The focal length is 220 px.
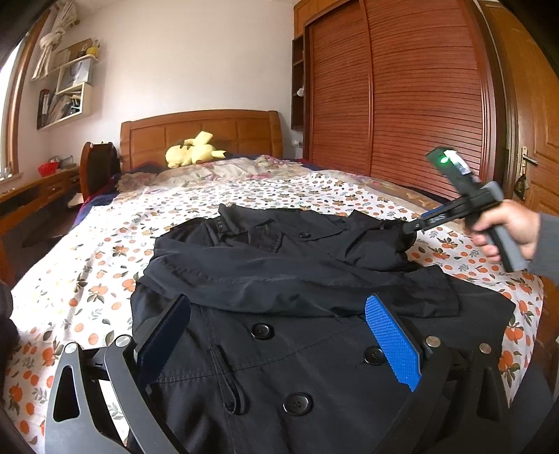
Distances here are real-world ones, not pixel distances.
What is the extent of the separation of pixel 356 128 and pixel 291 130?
1023 mm

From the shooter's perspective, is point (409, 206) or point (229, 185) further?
point (229, 185)

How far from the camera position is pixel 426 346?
0.06 m

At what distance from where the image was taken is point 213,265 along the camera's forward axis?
0.34 m

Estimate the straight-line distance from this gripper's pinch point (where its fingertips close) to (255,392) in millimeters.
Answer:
117

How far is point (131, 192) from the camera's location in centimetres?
104.2

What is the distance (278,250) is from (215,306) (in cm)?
19.8

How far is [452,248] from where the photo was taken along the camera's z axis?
1.335ft

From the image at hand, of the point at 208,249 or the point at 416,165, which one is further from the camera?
the point at 416,165

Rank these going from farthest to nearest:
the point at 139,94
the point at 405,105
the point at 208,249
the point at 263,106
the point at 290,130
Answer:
the point at 290,130 → the point at 263,106 → the point at 139,94 → the point at 405,105 → the point at 208,249

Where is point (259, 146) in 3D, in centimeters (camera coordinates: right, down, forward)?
(-17.5, -81.6, 186.5)

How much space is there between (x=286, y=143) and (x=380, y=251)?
2.01m

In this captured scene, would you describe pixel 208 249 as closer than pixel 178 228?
Yes

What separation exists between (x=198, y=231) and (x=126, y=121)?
5.746 ft

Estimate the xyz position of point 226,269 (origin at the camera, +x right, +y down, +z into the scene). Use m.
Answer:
(-0.084, 0.055, 0.338)

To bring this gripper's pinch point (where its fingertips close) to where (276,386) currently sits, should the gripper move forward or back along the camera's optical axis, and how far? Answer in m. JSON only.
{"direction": "forward", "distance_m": 0.037}

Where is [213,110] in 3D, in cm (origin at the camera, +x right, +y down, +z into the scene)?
(-57.6, -110.3, 162.9)

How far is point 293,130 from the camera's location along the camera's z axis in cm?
205.1

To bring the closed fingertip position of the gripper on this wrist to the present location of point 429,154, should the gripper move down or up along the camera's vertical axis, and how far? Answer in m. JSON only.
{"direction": "up", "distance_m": 0.148}

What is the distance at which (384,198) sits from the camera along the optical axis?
0.72 m

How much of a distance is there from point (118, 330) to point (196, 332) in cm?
12.5

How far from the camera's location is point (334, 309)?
0.775 feet

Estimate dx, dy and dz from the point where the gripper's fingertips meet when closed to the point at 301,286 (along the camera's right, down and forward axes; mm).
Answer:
(30, 30, 134)

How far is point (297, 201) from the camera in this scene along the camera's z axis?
77.0cm

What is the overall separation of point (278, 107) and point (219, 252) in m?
2.02

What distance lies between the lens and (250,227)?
508mm

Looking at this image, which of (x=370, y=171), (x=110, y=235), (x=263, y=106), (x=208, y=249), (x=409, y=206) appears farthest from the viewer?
(x=263, y=106)
